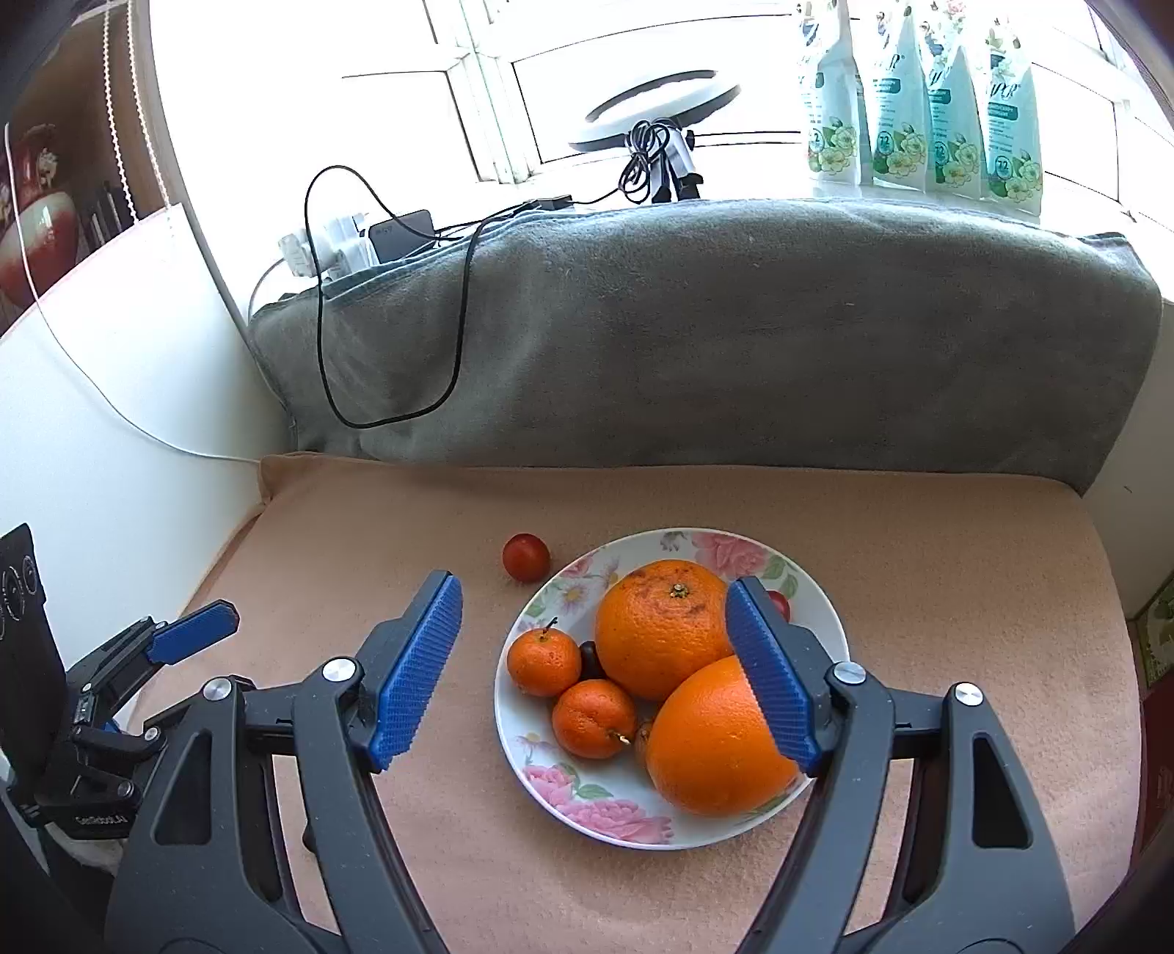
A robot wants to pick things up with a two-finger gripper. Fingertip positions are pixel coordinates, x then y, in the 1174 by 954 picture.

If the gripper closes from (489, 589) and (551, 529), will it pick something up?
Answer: Yes

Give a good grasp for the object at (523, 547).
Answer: [[496, 583], [562, 545]]

